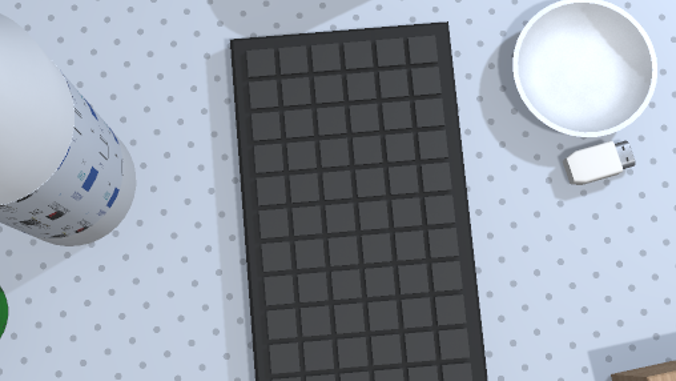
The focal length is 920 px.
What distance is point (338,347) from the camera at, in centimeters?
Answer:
About 51.4 centimeters.
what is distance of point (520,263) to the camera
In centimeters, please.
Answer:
Roughly 54.3 centimeters from the viewpoint.
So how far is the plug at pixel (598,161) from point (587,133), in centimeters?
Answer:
Somewhere around 1.8 centimeters.
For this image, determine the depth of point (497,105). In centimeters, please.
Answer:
Close to 55.9 centimeters.
